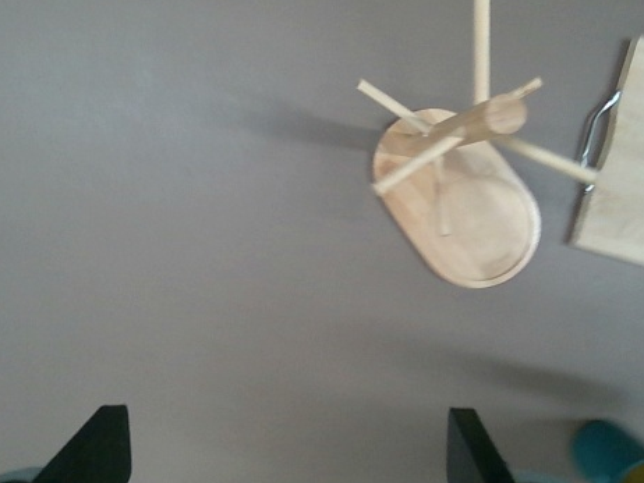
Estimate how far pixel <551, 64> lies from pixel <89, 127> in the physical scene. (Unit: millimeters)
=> 519 millimeters
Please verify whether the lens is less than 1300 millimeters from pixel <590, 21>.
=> yep
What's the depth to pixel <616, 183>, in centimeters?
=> 59.8 centimeters
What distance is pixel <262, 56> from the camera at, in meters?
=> 0.591 meters
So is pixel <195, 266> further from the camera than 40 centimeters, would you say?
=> yep
